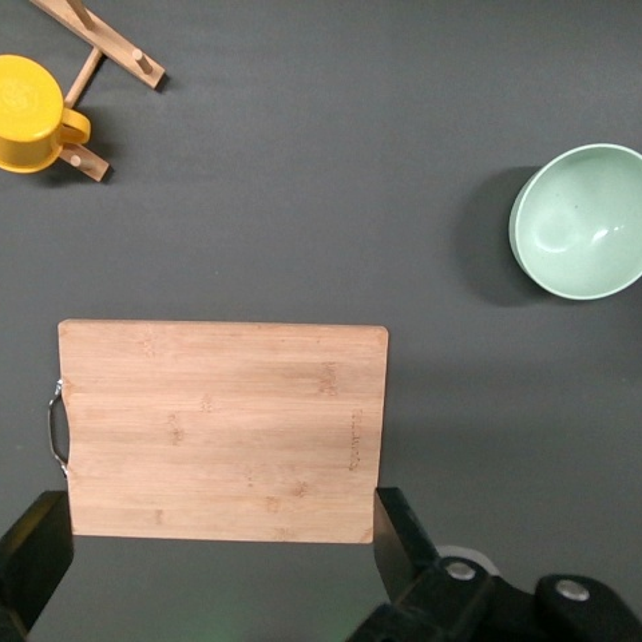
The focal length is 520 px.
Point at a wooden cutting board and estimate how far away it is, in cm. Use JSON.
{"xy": [216, 431], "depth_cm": 53.8}
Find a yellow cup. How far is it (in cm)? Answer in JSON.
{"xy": [19, 119], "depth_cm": 39.2}
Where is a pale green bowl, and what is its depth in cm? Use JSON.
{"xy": [590, 217], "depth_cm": 49.2}
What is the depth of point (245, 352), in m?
0.520
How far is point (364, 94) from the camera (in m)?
0.482
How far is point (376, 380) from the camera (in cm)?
52.2
